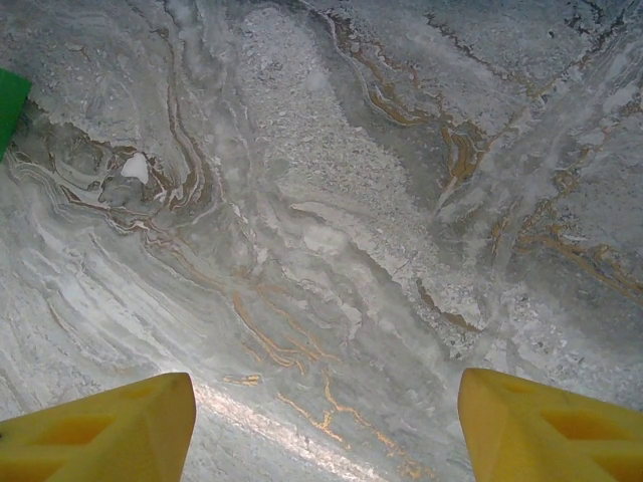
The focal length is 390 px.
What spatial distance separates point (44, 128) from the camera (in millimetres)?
272

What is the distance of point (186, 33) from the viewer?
251 millimetres

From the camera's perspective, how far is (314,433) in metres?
0.211

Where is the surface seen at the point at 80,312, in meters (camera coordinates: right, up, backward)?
(-0.157, -0.046, -0.253)

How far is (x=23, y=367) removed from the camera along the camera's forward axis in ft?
0.853

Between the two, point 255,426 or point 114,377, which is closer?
point 255,426

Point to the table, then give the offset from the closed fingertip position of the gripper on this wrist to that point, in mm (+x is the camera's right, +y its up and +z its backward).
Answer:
[252,427], offset (-41, -69, -126)

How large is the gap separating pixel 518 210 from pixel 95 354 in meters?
0.263

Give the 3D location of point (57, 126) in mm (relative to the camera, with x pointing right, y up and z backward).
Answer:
(-184, 80, -270)

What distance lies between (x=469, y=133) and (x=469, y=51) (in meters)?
0.045

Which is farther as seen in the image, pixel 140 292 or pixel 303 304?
pixel 140 292

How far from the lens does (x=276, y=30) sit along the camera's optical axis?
0.236 metres

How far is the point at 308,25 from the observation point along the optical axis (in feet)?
0.759

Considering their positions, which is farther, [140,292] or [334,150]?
[140,292]

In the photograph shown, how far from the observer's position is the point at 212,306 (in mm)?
231

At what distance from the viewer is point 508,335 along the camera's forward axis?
19.3 centimetres

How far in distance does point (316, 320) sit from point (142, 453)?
14.9cm

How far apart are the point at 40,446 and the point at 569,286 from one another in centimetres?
20.7
